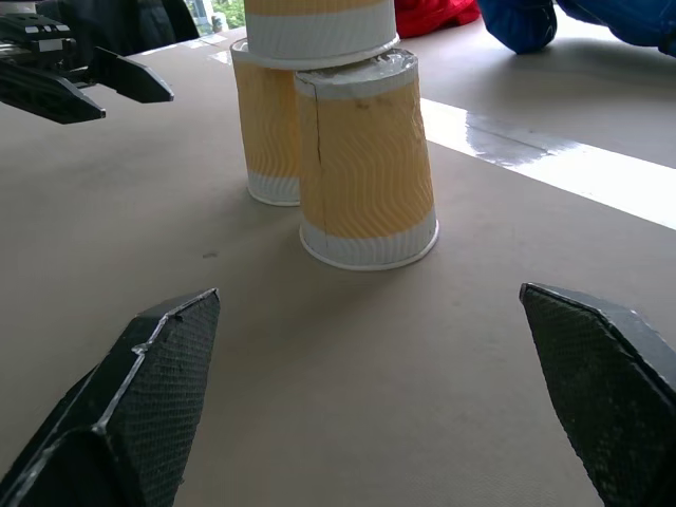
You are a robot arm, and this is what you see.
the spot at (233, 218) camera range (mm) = 251
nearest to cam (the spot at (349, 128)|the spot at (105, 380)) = spot at (105, 380)
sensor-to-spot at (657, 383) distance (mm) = 60
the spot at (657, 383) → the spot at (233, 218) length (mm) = 222
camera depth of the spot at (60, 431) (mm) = 57
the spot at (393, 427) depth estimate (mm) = 135
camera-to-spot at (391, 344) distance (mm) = 162
